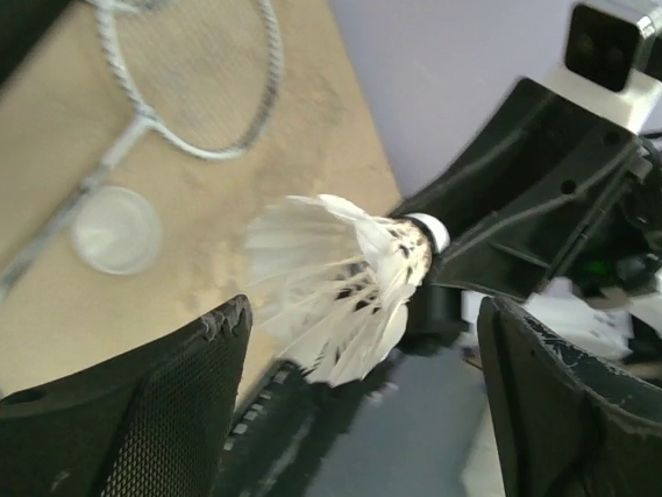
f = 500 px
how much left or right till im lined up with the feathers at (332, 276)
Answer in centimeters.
1.6 centimeters to the left
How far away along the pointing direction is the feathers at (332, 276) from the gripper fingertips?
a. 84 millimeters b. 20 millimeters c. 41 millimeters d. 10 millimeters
b
